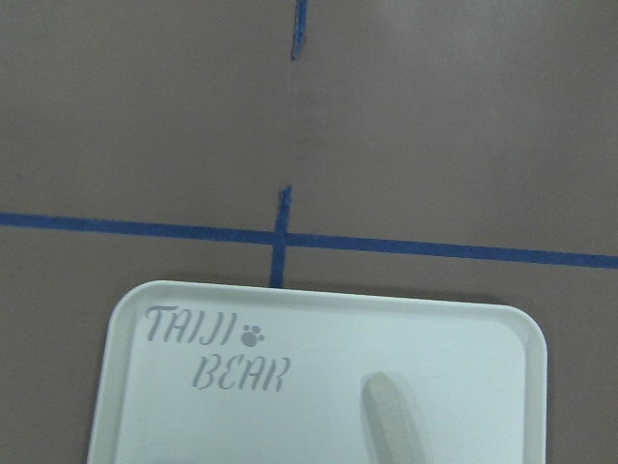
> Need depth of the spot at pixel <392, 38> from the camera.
Approx. 0.36 meters
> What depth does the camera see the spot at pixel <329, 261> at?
Approx. 0.33 meters
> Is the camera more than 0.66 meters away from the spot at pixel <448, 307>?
No
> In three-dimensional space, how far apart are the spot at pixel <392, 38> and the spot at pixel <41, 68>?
Approx. 0.27 meters
